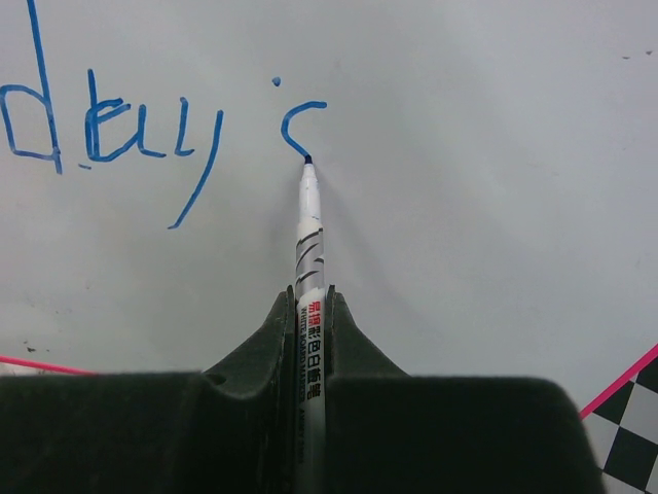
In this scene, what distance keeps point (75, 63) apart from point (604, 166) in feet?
0.67

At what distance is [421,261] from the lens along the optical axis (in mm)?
193

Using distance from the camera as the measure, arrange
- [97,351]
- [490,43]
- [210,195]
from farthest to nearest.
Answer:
[97,351], [210,195], [490,43]

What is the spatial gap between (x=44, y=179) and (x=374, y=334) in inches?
7.03

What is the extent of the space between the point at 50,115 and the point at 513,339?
246mm

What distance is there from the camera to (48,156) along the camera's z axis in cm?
17.1

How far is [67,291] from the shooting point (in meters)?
0.22

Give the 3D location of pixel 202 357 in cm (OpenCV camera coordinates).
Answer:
(-8.0, 6.7, 24.9)

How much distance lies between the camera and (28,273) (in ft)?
0.71

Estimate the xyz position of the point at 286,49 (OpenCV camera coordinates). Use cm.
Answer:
(-1.6, -6.9, 13.8)

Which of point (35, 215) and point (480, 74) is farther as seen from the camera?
point (35, 215)

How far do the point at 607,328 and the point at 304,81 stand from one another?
0.20m

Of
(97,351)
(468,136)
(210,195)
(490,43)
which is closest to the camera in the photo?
(490,43)

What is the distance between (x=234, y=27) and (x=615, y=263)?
0.633ft

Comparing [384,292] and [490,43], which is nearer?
[490,43]

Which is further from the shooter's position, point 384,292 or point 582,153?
point 384,292

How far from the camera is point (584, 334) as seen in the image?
0.22 meters

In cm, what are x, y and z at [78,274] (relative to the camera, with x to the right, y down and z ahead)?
(-13.5, 1.3, 21.4)

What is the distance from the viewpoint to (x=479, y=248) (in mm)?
186

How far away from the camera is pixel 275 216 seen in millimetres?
182

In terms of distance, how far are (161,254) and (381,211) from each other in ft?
0.36

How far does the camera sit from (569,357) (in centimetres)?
23.1

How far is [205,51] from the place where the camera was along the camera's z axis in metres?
0.14
